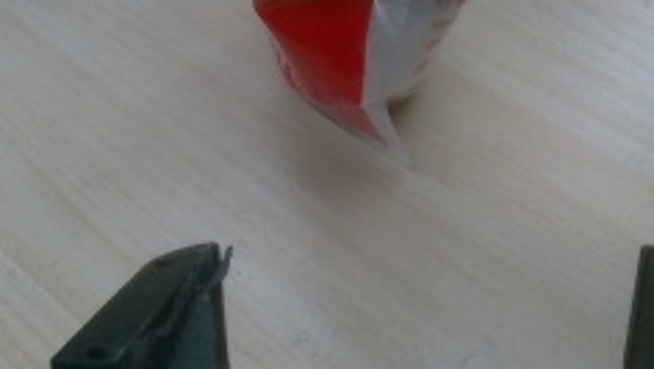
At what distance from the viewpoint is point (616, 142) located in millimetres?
183

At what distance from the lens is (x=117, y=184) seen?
0.182m

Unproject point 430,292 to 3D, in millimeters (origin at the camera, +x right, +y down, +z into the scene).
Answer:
(27, 28, 155)

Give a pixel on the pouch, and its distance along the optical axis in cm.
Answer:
(358, 1), 13.7 cm

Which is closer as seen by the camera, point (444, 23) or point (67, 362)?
point (67, 362)

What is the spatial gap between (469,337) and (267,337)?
0.051m

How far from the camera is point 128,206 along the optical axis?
17.7 cm

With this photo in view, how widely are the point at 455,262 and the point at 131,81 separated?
4.86 inches

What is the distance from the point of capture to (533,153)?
0.182m

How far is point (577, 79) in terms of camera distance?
7.91 inches

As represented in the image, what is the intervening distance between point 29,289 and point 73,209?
0.026 meters

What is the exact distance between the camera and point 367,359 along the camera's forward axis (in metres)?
0.145

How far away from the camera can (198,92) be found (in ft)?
0.669

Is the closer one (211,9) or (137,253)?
(137,253)

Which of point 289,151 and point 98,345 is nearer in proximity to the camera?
point 98,345

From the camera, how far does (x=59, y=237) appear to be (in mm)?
172

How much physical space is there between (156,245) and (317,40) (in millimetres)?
71

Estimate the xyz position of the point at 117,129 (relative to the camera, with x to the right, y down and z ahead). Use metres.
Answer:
(-0.065, -0.017, 0.196)
